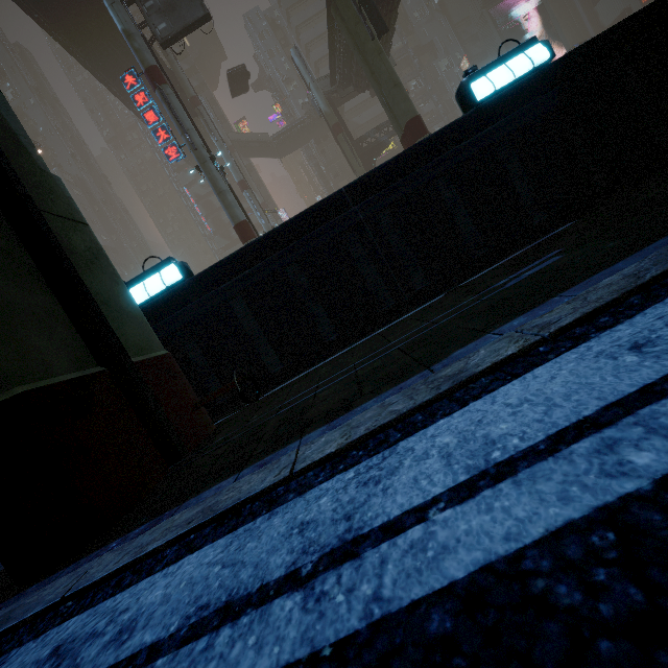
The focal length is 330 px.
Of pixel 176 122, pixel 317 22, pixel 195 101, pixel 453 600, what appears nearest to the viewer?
pixel 453 600

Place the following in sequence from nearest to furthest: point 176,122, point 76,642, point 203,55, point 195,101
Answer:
point 76,642 < point 176,122 < point 195,101 < point 203,55

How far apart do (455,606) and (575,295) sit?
1.69 meters

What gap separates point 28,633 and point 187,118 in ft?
70.3

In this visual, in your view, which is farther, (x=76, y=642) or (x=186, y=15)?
(x=186, y=15)

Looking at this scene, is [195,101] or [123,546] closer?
[123,546]

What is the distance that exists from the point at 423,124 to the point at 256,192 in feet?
117

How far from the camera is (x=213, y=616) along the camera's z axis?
0.90 metres

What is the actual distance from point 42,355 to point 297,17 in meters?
70.3

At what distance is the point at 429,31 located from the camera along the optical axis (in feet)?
180

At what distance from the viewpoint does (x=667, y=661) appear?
0.39 metres

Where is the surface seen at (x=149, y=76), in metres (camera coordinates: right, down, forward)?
(-9.47, -13.23, 17.17)

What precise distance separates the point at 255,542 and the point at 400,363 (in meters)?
1.50

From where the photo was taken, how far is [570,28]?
231 ft

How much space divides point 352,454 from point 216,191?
62.7 ft

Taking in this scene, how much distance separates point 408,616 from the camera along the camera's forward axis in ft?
2.01

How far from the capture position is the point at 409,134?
57.5 feet

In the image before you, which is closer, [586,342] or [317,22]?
[586,342]

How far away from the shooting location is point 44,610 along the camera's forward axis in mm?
1573

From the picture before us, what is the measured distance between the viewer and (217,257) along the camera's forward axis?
202 ft

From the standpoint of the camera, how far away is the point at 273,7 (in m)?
54.9

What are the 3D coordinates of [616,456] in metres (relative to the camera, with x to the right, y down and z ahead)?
(0.59, 0.25, 0.69)

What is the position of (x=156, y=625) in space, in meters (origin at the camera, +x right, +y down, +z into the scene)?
(-0.53, 0.87, 1.00)
